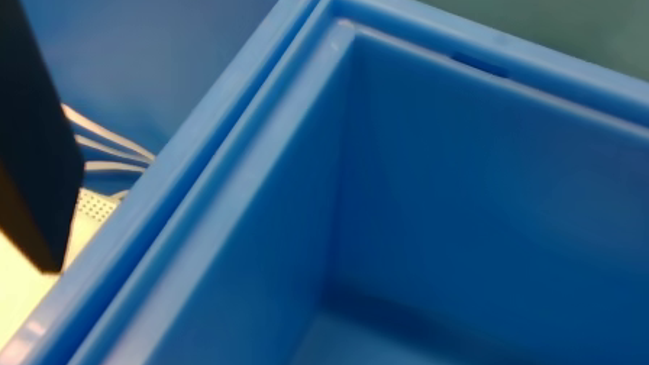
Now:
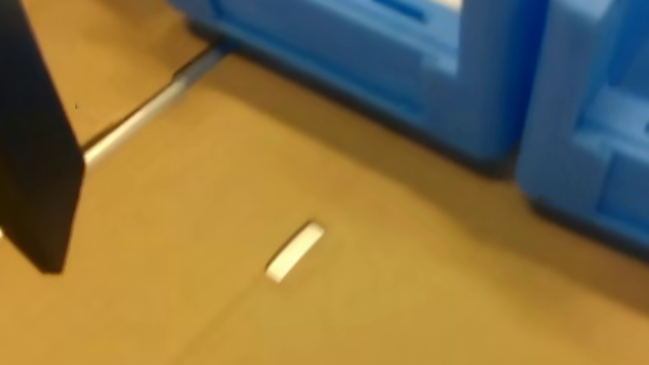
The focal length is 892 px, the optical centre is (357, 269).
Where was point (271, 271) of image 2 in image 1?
out of view
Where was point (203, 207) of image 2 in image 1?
out of view
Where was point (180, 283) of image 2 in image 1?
out of view
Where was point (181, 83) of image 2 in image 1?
out of view
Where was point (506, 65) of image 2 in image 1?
out of view
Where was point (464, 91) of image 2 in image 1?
out of view
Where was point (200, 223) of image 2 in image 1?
out of view
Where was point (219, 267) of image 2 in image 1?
out of view
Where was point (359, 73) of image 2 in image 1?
out of view
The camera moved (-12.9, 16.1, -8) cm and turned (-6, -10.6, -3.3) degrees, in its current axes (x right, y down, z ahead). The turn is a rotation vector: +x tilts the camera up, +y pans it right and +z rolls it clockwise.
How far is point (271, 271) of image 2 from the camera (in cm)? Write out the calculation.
In image 1: out of view, so can't triangulate
Depth ≈ 29.5 cm
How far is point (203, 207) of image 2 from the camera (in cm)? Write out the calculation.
In image 1: out of view, so can't triangulate
Depth ≈ 31.0 cm
